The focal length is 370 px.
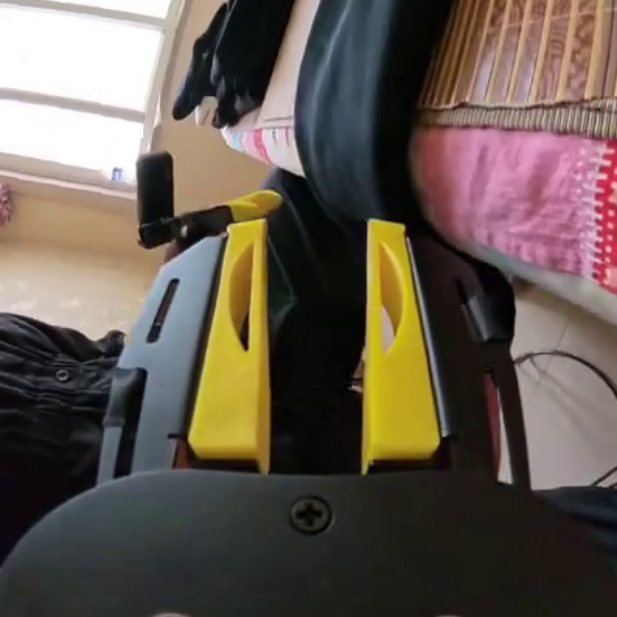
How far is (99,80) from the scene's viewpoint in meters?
1.54

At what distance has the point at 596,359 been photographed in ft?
2.48

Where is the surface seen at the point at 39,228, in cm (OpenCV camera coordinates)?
(-145.8, -36.4, 163.6)

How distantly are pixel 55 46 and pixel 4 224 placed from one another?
40.25 inches

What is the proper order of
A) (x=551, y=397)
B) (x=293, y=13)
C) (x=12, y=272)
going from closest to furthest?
1. (x=293, y=13)
2. (x=551, y=397)
3. (x=12, y=272)

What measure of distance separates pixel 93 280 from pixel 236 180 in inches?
35.00

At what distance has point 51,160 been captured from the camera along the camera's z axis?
1.63 m

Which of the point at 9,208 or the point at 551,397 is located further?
the point at 9,208

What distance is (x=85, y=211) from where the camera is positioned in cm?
168.5

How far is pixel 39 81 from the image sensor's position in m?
1.43

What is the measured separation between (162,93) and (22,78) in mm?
903

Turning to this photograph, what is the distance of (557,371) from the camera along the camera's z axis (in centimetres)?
86.1

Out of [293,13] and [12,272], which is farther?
[12,272]

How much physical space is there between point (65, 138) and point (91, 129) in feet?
0.54

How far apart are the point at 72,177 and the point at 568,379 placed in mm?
2376

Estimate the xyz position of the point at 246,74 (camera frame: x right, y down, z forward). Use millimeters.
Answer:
(-137, -494, 670)

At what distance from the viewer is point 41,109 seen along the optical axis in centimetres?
150.6

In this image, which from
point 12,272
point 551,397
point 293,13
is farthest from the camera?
point 12,272

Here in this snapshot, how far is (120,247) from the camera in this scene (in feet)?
5.99

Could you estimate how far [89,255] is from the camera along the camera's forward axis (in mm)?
1749

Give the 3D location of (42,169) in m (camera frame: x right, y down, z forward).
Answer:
(-1.513, -0.704, 1.635)

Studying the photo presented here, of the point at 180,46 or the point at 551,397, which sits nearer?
the point at 551,397

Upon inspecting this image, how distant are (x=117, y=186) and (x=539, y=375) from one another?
2.07m
